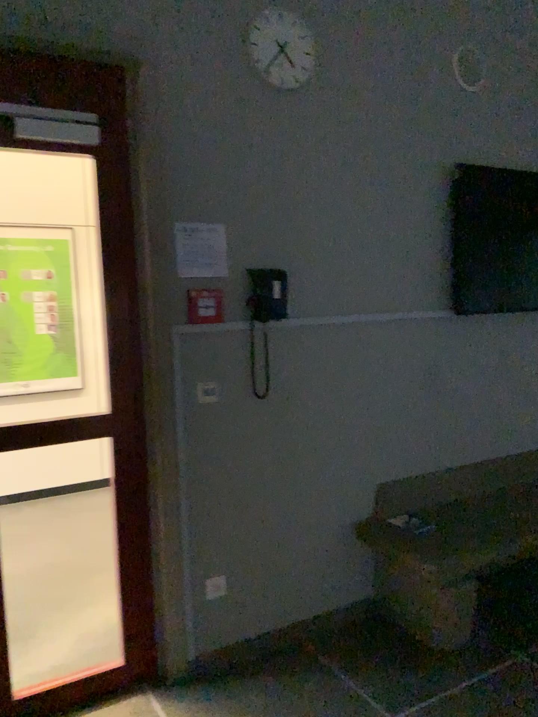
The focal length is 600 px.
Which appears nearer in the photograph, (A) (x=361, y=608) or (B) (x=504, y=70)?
(A) (x=361, y=608)

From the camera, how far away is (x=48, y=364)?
15.2 ft

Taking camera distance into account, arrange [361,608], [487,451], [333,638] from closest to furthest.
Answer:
[333,638] < [361,608] < [487,451]

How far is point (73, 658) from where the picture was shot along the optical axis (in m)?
2.56

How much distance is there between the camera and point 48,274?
457cm

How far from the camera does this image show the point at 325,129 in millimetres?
2600

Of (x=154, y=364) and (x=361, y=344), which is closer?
(x=154, y=364)

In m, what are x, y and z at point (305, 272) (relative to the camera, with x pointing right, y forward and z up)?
(0.16, 2.60, 0.34)

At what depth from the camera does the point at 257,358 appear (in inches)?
98.6

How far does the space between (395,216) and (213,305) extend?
1.04 metres

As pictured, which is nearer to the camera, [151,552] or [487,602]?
[151,552]

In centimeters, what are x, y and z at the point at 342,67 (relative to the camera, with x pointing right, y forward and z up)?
(32, 261, 124)

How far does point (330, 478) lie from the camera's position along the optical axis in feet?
8.95

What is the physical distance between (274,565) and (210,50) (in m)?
2.14

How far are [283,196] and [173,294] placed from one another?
2.12 ft

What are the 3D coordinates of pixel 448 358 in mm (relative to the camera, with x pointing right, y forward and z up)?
(925, 3051, -40)

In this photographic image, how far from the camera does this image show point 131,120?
7.29ft

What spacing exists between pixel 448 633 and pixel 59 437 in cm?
178

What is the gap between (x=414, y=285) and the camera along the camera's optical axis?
2.91m

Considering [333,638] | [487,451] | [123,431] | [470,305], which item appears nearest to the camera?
[123,431]

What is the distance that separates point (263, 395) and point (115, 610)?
1339 mm

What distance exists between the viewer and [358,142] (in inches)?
106

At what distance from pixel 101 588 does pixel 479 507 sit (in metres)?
2.01
